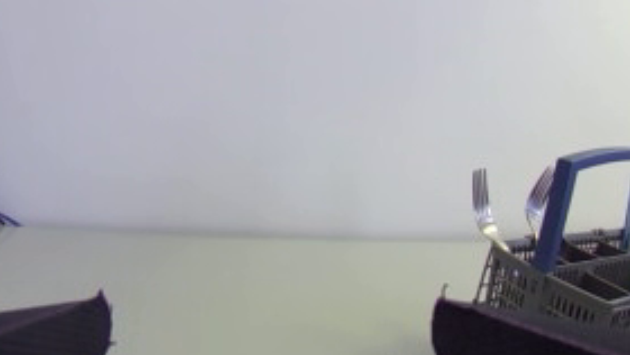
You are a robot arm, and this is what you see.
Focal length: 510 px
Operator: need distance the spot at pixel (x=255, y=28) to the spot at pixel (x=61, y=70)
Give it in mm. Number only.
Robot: 313
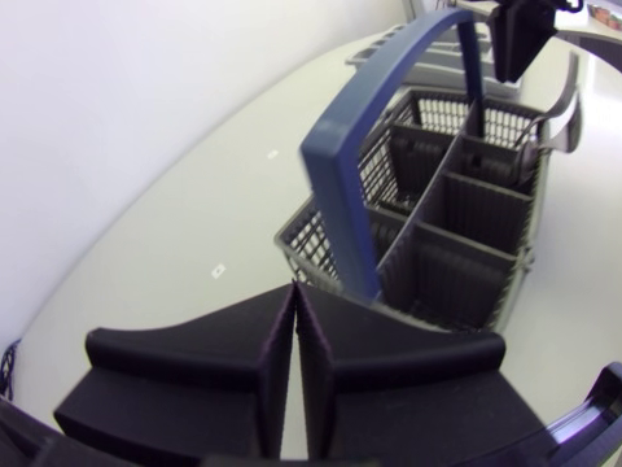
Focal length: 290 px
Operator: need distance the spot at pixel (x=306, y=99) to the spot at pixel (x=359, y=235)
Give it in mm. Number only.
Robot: 561
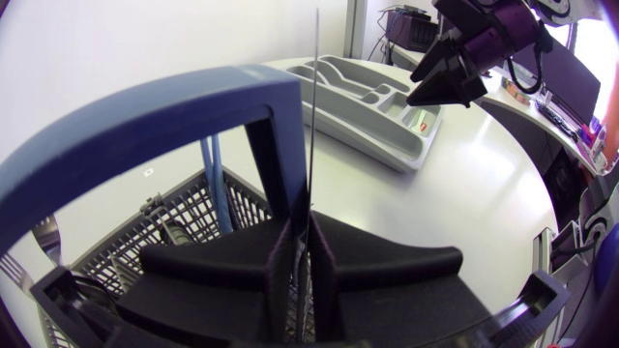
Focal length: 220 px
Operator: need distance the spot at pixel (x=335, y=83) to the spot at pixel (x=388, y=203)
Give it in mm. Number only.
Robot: 367
